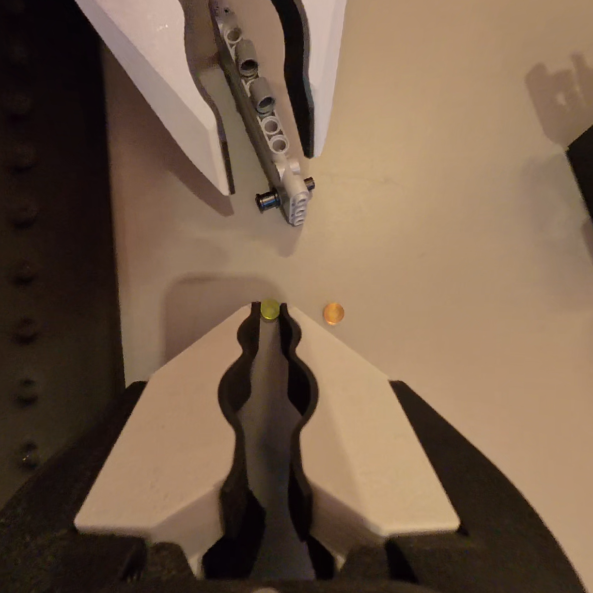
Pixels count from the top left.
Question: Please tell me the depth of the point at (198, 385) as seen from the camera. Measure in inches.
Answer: 3.5 inches.

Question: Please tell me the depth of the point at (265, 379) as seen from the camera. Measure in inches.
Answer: 5.9 inches.

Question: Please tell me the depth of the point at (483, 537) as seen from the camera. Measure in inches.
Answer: 2.4 inches.

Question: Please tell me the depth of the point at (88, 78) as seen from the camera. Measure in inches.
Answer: 6.7 inches.

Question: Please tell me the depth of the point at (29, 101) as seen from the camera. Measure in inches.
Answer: 6.1 inches.

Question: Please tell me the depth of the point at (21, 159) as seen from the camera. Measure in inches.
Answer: 5.8 inches.

